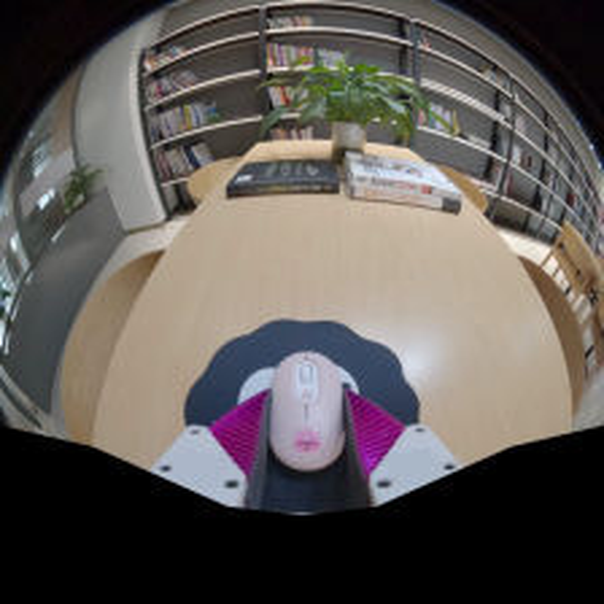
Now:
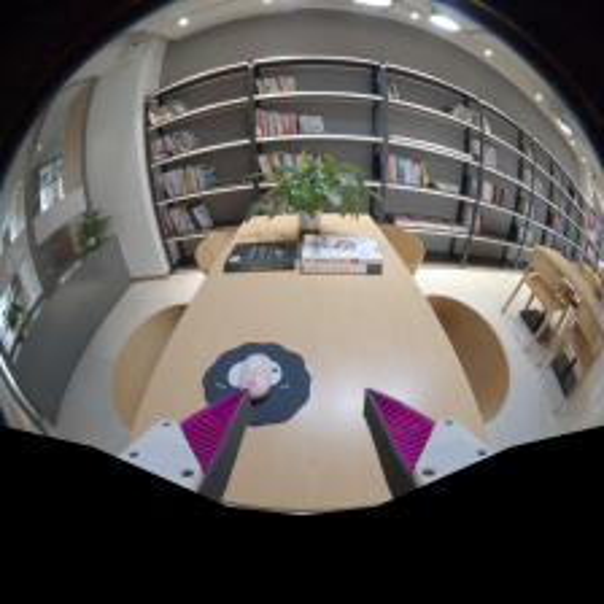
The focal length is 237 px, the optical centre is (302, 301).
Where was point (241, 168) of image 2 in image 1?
[248, 103]
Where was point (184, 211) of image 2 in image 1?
[182, 151]
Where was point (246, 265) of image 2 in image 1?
[262, 185]
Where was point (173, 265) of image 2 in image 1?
[170, 212]
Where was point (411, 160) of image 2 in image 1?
[442, 107]
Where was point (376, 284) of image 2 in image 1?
[459, 227]
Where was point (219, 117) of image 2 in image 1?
[224, 54]
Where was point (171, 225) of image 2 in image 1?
[166, 167]
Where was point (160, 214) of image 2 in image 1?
[154, 157]
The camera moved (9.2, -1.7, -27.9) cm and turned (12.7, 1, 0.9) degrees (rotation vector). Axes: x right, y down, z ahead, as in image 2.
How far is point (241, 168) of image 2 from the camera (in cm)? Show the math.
Same point in image 1: (248, 103)
Lens distortion: too large to triangulate
Depth: about 200.9 cm
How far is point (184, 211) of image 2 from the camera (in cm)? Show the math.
Same point in image 1: (182, 151)
Lens distortion: too large to triangulate
Depth: about 207.7 cm
